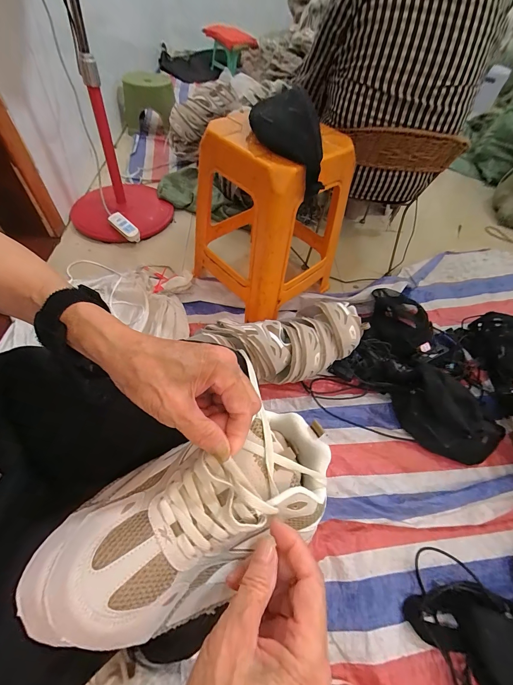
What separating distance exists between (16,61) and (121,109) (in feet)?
2.337

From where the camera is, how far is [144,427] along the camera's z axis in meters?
0.327

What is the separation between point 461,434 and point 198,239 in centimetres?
86.8

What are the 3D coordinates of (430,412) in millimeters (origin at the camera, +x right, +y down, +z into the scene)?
(421, 169, 706)

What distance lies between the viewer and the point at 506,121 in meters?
1.669

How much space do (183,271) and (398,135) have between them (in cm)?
72.6

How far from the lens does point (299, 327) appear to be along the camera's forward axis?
77.2cm

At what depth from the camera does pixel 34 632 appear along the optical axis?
0.217 meters

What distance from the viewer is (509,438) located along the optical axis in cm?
82.2

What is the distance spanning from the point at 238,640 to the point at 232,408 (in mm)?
135

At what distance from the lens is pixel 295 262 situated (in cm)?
114.5

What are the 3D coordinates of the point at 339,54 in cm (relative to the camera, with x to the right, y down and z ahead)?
(20.3, -70.1, 71.0)

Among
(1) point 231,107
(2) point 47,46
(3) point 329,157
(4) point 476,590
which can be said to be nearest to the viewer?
(4) point 476,590

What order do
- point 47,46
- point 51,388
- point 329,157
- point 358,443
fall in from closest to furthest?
point 51,388
point 329,157
point 358,443
point 47,46

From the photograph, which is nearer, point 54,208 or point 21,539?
point 21,539

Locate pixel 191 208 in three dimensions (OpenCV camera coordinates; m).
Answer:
(-0.270, -0.558, 1.214)

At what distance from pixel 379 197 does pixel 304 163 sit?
44.6 cm

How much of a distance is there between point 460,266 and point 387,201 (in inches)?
19.98

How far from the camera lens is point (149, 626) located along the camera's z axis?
22.0 cm

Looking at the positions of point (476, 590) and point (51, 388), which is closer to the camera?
point (51, 388)

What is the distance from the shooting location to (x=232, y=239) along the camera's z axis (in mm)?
1267

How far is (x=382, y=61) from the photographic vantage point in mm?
683

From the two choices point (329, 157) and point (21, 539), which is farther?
point (329, 157)
